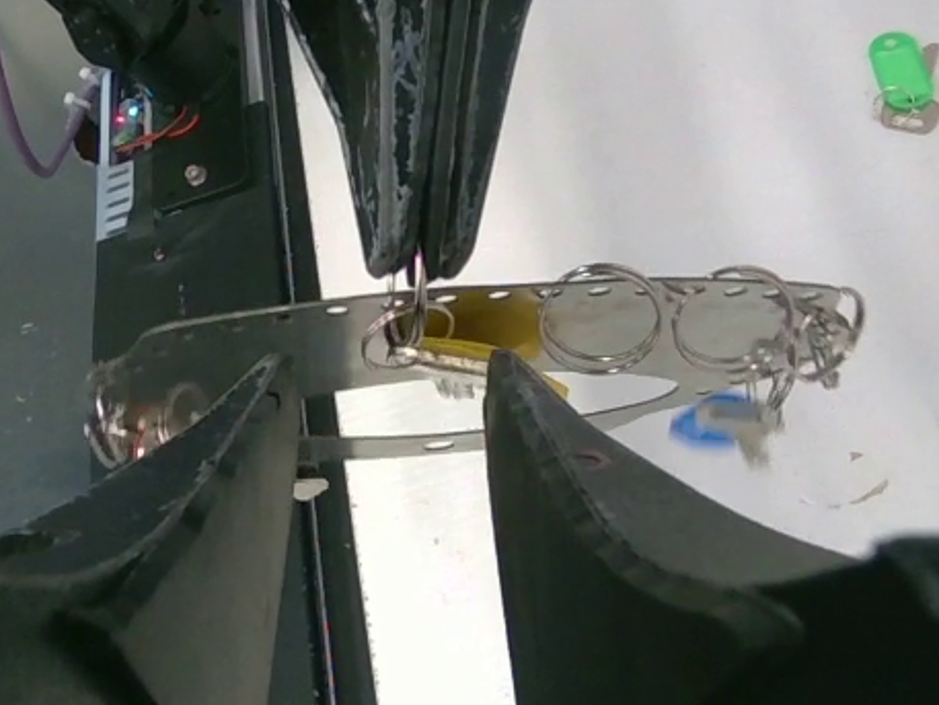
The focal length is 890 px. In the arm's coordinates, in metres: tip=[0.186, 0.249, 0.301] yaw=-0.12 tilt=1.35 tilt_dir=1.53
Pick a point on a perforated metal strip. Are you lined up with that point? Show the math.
Perforated metal strip: pixel (348, 331)
Where the gripper would land if it went straight down: (615, 578)
Offset right in the picture: about -0.010 m
Offset up in the picture: about 0.012 m
Picture right, in the arm's axes = (cos(yaw), sin(yaw)) = (cos(-0.12), sin(-0.12)) = (0.993, -0.120)
Picture up, in the arm's axes = (-sin(yaw), cos(yaw)) = (0.120, 0.993)
Move = offset right * picture right + offset up * picture up = -0.010 * (0.993, -0.120) + 0.012 * (0.120, 0.993) = (-0.008, 0.013) m
New position = tip + move = (0.186, 0.249) + (-0.008, 0.013) = (0.178, 0.262) m
Distance to move = sqrt((-0.008)^2 + 0.013^2) = 0.015 m
Lined up (within 0.02 m)? 0.015 < 0.02, so yes
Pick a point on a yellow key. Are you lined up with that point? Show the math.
Yellow key: pixel (463, 352)
Where the gripper would land if it went straight down: (615, 578)
Offset right in the picture: about 0.010 m (as if seen from straight overhead; perspective puts the point's pixel left of the landing spot)
Offset up in the picture: about 0.006 m
Picture right, in the arm's axes = (cos(yaw), sin(yaw)) = (cos(-0.12), sin(-0.12)) = (0.993, -0.120)
Picture up, in the arm's axes = (-sin(yaw), cos(yaw)) = (0.120, 0.993)
Move = offset right * picture right + offset up * picture up = 0.010 * (0.993, -0.120) + 0.006 * (0.120, 0.993) = (0.011, 0.005) m
New position = tip + move = (0.186, 0.249) + (0.011, 0.005) = (0.197, 0.254) m
Distance to move = sqrt(0.011^2 + 0.005^2) = 0.012 m
Lined up (within 0.02 m)? 0.012 < 0.02, so yes
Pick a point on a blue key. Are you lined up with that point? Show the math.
Blue key: pixel (714, 424)
Where the gripper would land if it went straight down: (615, 578)
Offset right in the picture: about 0.053 m
Offset up in the picture: about 0.065 m
Picture right, in the arm's axes = (cos(yaw), sin(yaw)) = (cos(-0.12), sin(-0.12)) = (0.993, -0.120)
Picture up, in the arm's axes = (-sin(yaw), cos(yaw)) = (0.120, 0.993)
Move = offset right * picture right + offset up * picture up = 0.053 * (0.993, -0.120) + 0.065 * (0.120, 0.993) = (0.060, 0.058) m
New position = tip + move = (0.186, 0.249) + (0.060, 0.058) = (0.246, 0.307) m
Distance to move = sqrt(0.060^2 + 0.058^2) = 0.083 m
Lined up (within 0.02 m)? 0.083 >= 0.02, so no
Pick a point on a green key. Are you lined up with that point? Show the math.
Green key: pixel (900, 75)
Where the gripper would land if it went straight down: (615, 578)
Offset right in the picture: about 0.166 m
Offset up in the picture: about 0.227 m
Picture right, in the arm's axes = (cos(yaw), sin(yaw)) = (cos(-0.12), sin(-0.12)) = (0.993, -0.120)
Picture up, in the arm's axes = (-sin(yaw), cos(yaw)) = (0.120, 0.993)
Move = offset right * picture right + offset up * picture up = 0.166 * (0.993, -0.120) + 0.227 * (0.120, 0.993) = (0.192, 0.205) m
New position = tip + move = (0.186, 0.249) + (0.192, 0.205) = (0.378, 0.454) m
Distance to move = sqrt(0.192^2 + 0.205^2) = 0.281 m
Lined up (within 0.02 m)? 0.281 >= 0.02, so no
